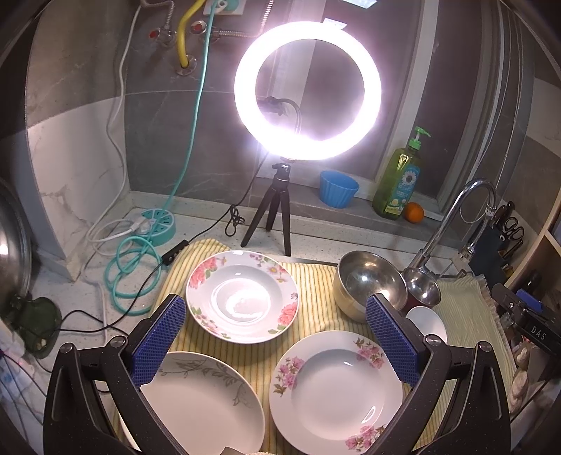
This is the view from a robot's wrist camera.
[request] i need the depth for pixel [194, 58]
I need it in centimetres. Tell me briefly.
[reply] The estimated depth of pixel [194, 58] from the camera is 31.6 centimetres.
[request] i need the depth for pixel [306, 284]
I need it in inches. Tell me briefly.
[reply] Pixel [306, 284] appears at a camera distance of 15.6 inches.
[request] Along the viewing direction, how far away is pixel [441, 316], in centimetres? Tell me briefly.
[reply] The estimated depth of pixel [441, 316] from the camera is 36.9 centimetres.
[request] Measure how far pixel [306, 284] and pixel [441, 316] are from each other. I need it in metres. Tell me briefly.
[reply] Pixel [441, 316] lies at a distance from pixel [306, 284] of about 0.346 metres.
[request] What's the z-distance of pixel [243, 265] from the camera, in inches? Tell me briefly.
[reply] The distance between the lens and pixel [243, 265] is 14.8 inches.
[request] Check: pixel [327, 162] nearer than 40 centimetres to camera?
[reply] no
